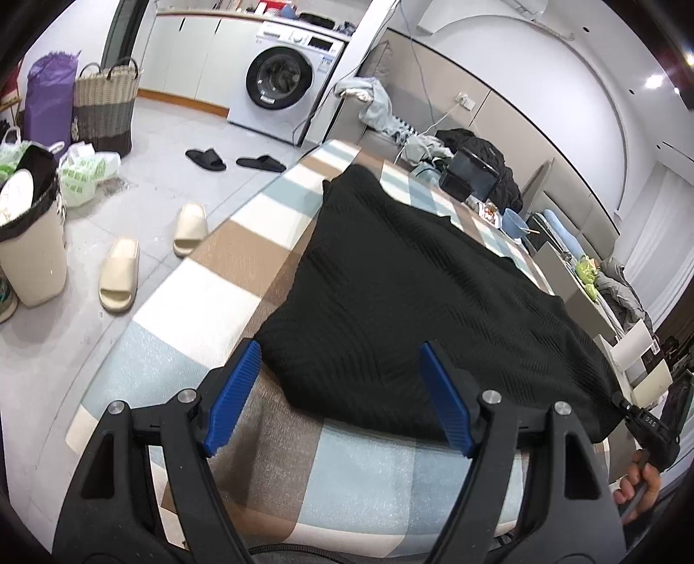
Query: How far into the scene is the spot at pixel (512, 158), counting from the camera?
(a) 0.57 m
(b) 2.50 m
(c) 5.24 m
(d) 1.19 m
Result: (b) 2.50 m
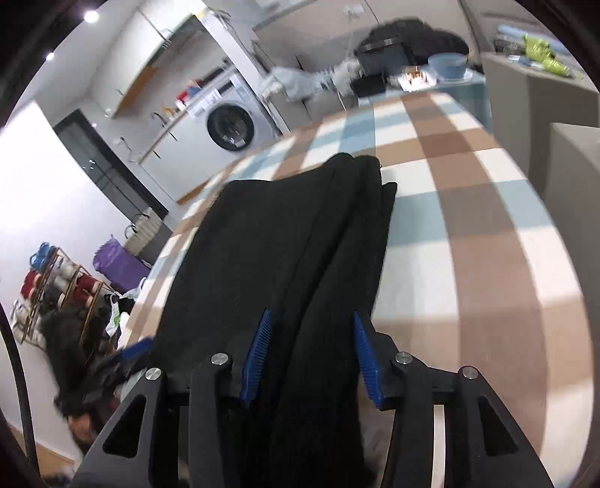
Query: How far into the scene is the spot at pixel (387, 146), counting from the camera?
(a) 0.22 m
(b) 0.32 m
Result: (b) 0.32 m
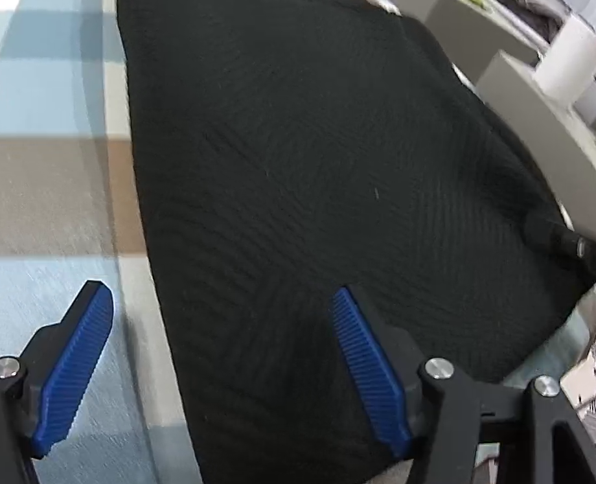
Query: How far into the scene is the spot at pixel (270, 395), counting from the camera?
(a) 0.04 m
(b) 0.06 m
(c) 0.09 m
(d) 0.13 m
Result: (d) 0.13 m
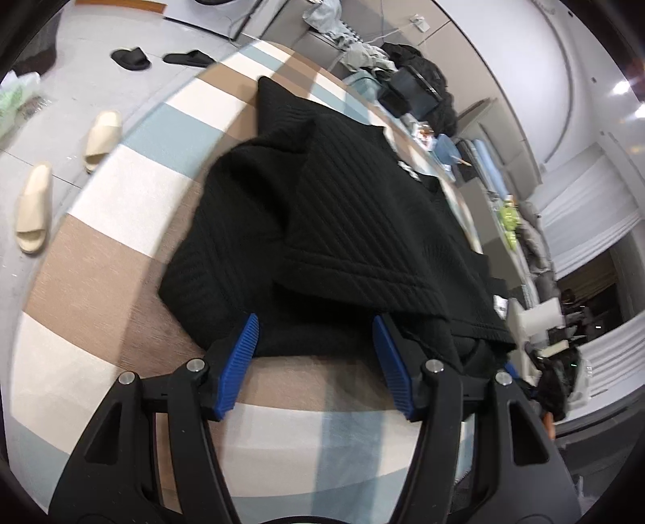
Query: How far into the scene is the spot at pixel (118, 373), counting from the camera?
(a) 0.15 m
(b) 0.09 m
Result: (b) 0.09 m
